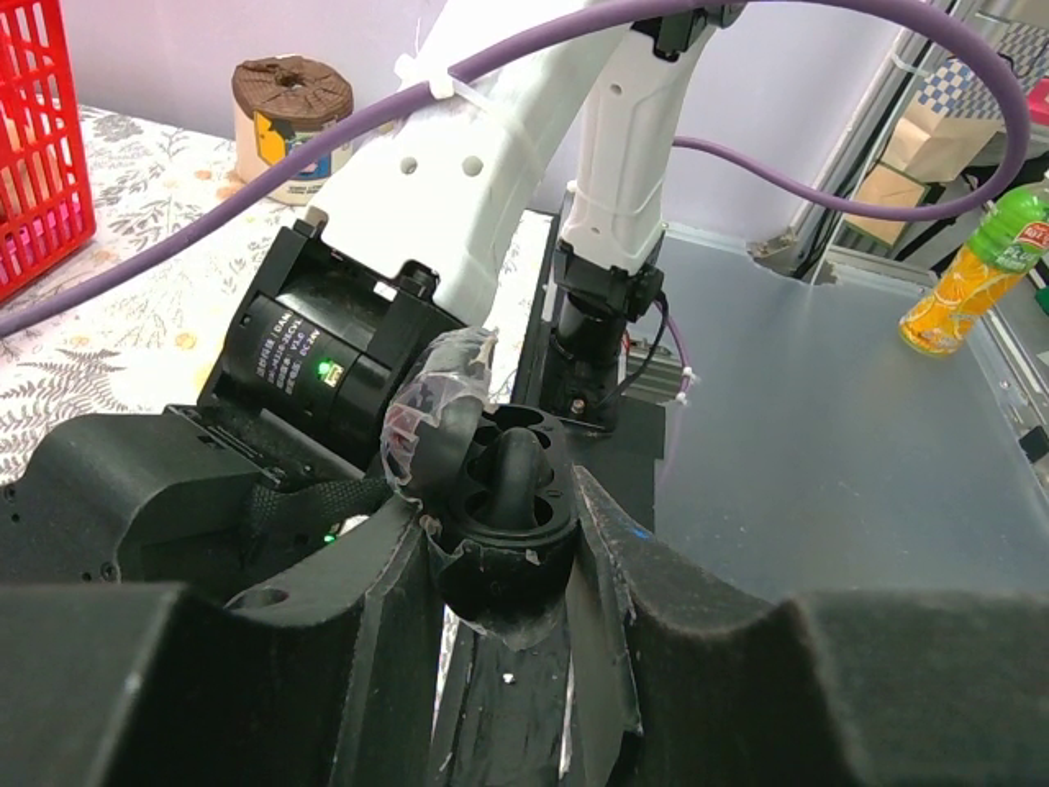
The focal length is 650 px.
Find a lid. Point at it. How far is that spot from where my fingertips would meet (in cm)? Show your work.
Where the fingertips would meet: pixel (505, 477), depth ≈ 14.9 cm
Lid: pixel (292, 89), depth ≈ 63.8 cm
Ahead = object depth − fingertip depth = 63.8 − 14.9 = 48.9 cm
Right of the fingertips ≈ -21.8 cm
Down from the fingertips ≈ -32.8 cm
Straight-line distance = √(ahead² + right² + down²) = √(48.9² + (-21.8)² + (-32.8)²) = 62.8 cm
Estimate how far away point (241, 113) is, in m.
0.64
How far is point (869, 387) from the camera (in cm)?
66.5
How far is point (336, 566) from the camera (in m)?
0.08
